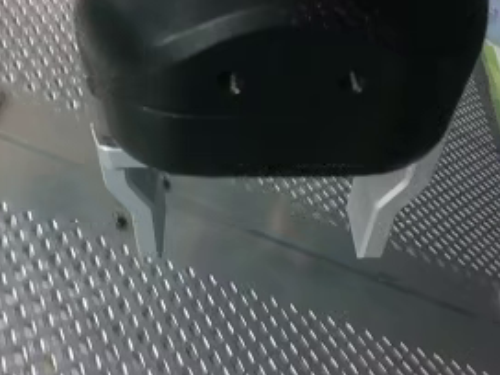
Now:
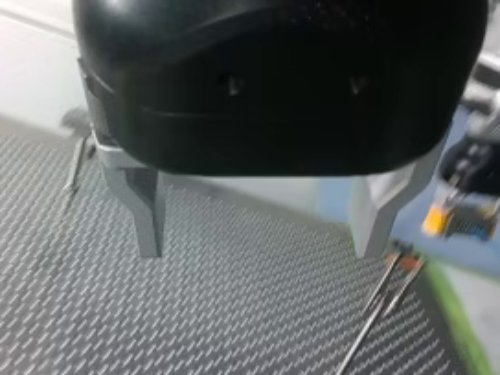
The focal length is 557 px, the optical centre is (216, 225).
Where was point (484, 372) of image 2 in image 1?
out of view
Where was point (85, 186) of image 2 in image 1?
out of view
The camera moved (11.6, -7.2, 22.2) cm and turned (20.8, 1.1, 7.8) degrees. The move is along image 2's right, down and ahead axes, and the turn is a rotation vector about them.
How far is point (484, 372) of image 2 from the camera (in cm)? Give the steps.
Same point in image 1: out of view, so can't triangulate
Depth ~ 71.0 cm
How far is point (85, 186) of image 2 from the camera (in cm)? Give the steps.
Same point in image 1: out of view, so can't triangulate
Depth ~ 76.9 cm
